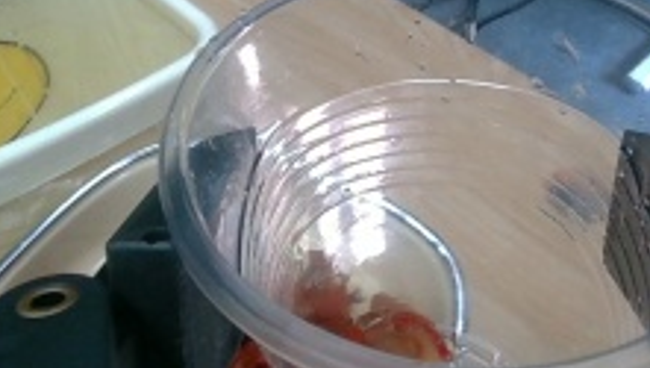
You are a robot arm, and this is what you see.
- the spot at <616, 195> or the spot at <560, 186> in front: spot at <616, 195>
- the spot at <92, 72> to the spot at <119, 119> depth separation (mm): 137
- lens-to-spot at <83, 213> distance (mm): 229
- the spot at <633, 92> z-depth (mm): 108
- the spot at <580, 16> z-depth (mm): 111
